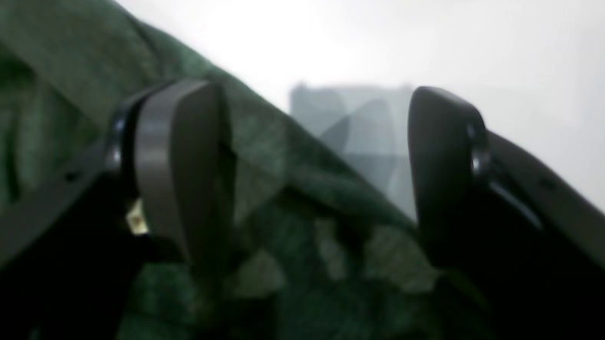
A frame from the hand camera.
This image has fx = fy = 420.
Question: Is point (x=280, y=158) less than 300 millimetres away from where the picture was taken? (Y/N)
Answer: Y.

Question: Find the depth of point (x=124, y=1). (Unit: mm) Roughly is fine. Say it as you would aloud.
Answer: One hundred seventeen millimetres.

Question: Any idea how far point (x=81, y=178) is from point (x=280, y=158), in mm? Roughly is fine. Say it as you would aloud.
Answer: Forty-seven millimetres.

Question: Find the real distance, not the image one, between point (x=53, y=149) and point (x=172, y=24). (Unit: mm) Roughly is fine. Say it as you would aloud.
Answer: Forty-seven millimetres.

